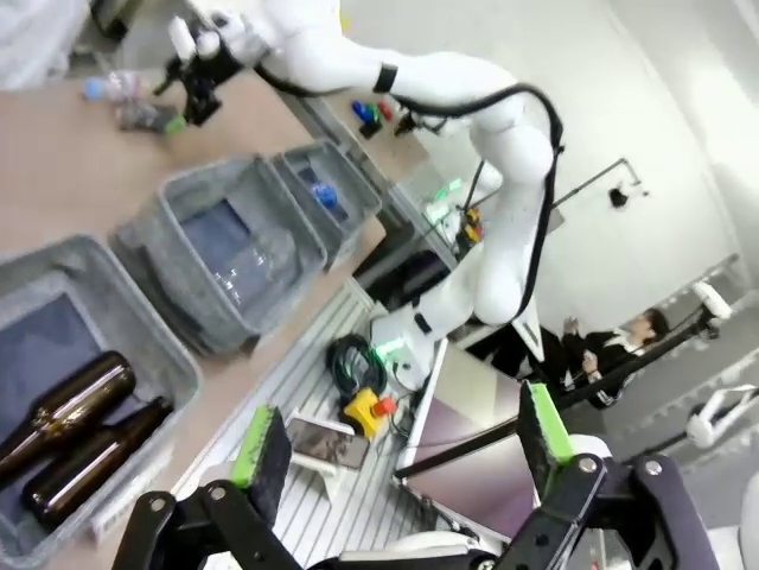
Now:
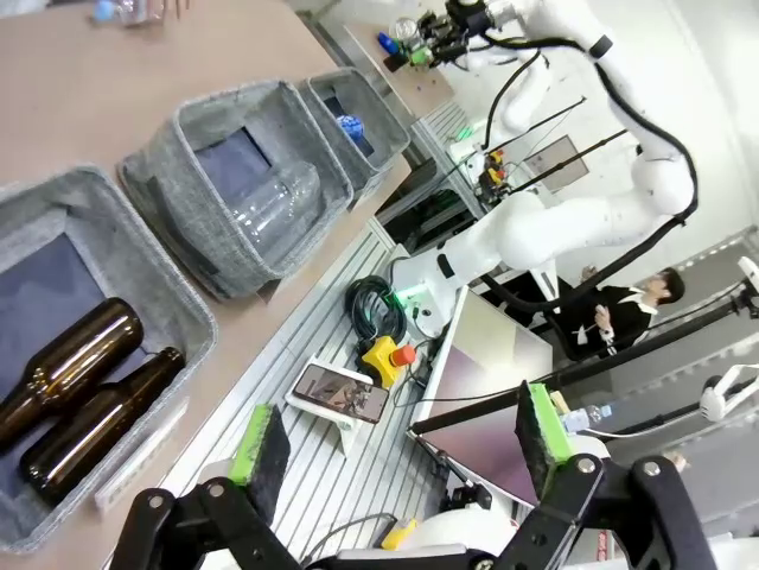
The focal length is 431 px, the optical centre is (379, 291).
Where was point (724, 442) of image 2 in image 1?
[721, 469]
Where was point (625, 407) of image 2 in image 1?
[618, 446]
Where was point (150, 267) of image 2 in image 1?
[141, 324]
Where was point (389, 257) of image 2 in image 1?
[368, 315]
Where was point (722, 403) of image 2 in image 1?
[709, 428]
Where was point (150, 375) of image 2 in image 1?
[142, 419]
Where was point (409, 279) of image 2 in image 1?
[387, 335]
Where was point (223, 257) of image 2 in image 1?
[207, 315]
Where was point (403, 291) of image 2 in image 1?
[382, 346]
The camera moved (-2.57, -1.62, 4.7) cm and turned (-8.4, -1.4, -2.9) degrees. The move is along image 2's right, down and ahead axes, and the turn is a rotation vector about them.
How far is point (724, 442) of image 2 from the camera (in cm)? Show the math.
Same point in image 1: (721, 469)
Lens distortion: too large to triangulate
Depth ≈ 217.5 cm
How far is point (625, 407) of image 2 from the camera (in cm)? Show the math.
Same point in image 1: (618, 446)
Lens distortion: too large to triangulate
Depth ≈ 277.6 cm
